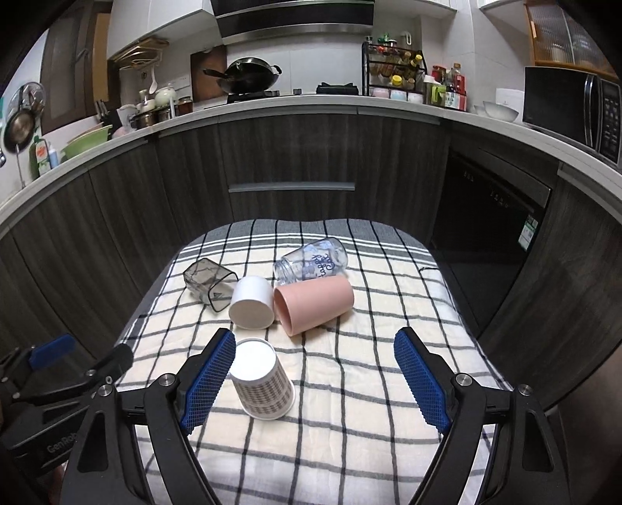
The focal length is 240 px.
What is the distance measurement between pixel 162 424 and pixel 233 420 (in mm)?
242

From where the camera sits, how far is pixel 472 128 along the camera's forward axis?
24.00 inches

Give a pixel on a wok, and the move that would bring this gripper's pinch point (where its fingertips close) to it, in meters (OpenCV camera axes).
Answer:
[248,74], offset (-0.318, -0.957, 0.704)

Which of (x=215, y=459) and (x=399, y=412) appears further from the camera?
(x=399, y=412)

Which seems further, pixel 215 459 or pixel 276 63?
pixel 276 63

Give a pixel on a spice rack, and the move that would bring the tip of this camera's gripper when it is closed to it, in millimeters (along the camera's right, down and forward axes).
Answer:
[392, 69], offset (433, -1150, 826)

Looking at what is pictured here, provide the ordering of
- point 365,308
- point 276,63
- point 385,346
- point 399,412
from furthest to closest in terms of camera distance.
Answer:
point 276,63 → point 365,308 → point 385,346 → point 399,412

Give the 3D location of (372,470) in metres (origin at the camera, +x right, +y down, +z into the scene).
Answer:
(0.063, 0.224, 0.189)

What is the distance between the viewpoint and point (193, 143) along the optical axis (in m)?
0.906

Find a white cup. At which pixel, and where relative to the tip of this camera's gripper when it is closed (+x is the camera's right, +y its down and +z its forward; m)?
(253, 303), offset (-0.088, 0.014, 0.197)

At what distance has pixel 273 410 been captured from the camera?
0.778ft

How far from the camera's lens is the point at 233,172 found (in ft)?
3.294

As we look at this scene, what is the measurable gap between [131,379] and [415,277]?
54.2 cm

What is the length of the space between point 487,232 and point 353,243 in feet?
1.541

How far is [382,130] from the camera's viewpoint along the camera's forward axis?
0.845 meters

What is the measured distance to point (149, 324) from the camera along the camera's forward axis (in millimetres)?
352

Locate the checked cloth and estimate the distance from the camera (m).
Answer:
(350, 388), 0.280 m

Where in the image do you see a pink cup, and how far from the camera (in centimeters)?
(315, 301), 32.8 centimeters

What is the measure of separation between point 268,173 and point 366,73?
876 millimetres

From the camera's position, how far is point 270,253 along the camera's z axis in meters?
0.518

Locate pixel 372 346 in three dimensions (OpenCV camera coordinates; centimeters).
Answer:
(8.3, 11.6, 33.1)

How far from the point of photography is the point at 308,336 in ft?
1.143

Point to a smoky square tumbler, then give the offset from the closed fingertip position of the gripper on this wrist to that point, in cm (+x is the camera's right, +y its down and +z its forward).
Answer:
[210,283], offset (-17.4, -1.0, 23.7)
